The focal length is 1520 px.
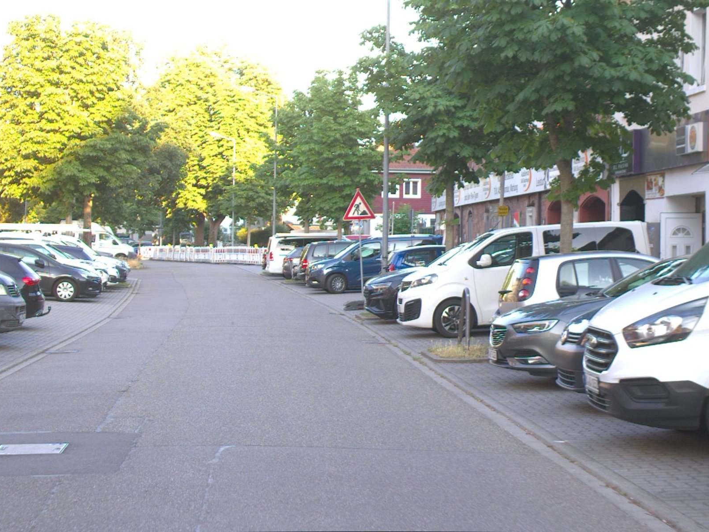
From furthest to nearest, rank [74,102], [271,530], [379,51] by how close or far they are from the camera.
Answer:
[74,102], [379,51], [271,530]

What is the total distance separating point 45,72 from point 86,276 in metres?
14.5

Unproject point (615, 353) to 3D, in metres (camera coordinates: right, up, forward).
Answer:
(2.03, -0.67, 11.77)

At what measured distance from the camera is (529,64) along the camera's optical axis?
66.7ft

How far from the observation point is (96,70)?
53494mm

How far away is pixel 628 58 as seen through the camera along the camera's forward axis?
20387 mm

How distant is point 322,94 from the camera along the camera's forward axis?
235 ft

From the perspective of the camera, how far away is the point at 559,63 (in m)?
19.6

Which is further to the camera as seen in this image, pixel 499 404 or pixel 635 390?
pixel 499 404

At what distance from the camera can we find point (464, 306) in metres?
26.3

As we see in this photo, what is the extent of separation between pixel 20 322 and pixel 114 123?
31036mm

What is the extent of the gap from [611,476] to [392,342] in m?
16.2

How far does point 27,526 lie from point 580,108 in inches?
504

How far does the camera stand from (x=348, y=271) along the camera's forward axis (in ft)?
160

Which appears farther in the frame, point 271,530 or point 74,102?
point 74,102

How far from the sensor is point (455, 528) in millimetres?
8709

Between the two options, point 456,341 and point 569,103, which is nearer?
point 569,103

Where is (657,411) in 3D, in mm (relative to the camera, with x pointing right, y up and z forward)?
(2221, -1061, 11120)

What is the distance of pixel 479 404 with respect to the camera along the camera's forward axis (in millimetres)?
16400

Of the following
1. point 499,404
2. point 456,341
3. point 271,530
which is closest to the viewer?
point 271,530

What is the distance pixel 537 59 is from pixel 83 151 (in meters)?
33.5

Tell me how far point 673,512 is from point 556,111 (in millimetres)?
12710

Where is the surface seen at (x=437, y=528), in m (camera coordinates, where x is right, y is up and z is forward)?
(0.48, -1.50, 8.73)
